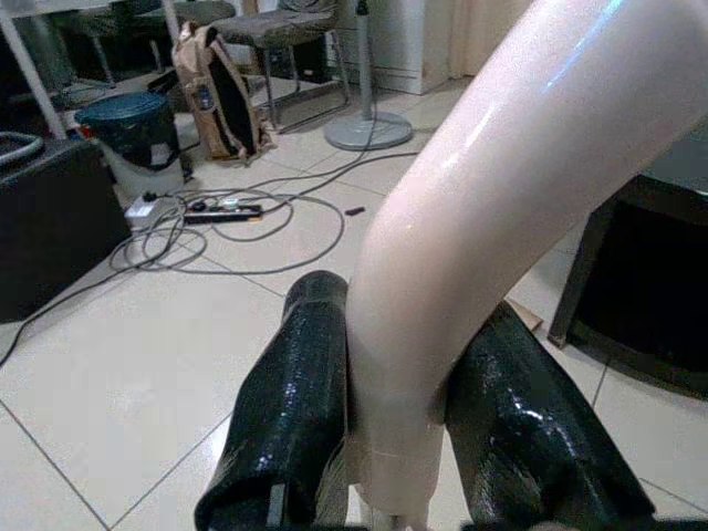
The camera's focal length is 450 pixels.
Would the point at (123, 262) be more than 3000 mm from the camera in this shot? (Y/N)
N.

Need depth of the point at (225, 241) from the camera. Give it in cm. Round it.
It's about 121 cm away.

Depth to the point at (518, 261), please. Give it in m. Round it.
About 0.06 m from the camera.

